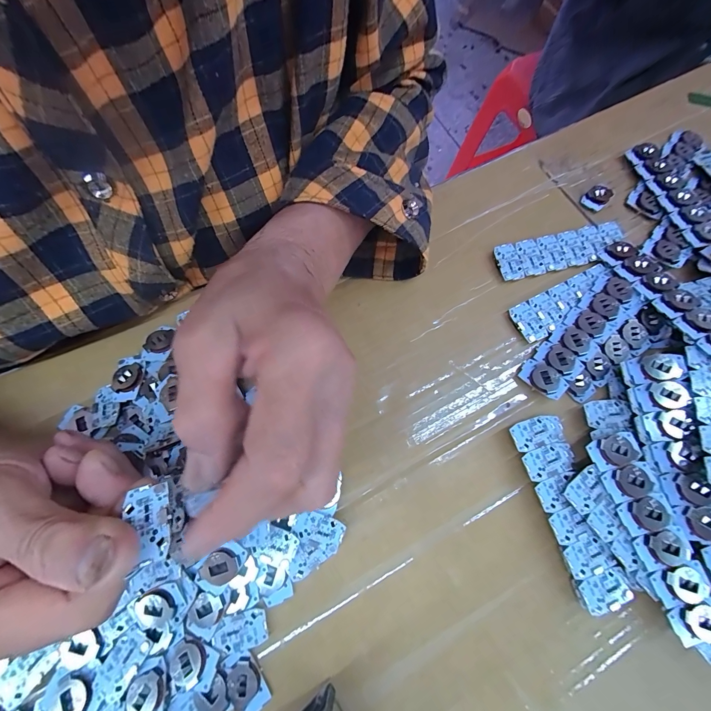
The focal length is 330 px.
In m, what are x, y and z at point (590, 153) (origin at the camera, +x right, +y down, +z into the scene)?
(0.221, -0.191, 0.313)

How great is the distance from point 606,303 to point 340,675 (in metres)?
0.290

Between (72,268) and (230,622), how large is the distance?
22.1 centimetres

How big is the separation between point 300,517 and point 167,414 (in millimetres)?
105

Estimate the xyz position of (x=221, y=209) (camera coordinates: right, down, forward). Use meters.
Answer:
(-0.083, -0.090, 0.205)

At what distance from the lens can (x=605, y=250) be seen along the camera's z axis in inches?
10.20

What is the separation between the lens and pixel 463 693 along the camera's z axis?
0.184 meters

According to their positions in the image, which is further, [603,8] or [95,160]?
[603,8]

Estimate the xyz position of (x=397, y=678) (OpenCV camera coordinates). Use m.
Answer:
(0.023, 0.180, 0.185)

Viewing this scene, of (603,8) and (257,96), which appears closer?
(257,96)

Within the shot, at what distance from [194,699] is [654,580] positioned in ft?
0.833

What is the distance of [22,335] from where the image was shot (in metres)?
0.196

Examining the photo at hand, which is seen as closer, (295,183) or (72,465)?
(72,465)

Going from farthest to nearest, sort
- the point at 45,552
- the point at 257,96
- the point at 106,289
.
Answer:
the point at 106,289 → the point at 257,96 → the point at 45,552

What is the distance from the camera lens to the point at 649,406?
0.690ft

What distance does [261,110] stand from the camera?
0.619ft

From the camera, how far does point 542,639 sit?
19.0 centimetres

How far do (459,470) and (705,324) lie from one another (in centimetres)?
18.7

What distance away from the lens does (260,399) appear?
4.64 inches

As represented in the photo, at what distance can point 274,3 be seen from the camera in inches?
6.24

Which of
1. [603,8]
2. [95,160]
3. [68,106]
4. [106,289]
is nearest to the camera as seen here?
[68,106]

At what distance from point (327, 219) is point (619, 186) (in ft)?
0.882

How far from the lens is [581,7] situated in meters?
0.542
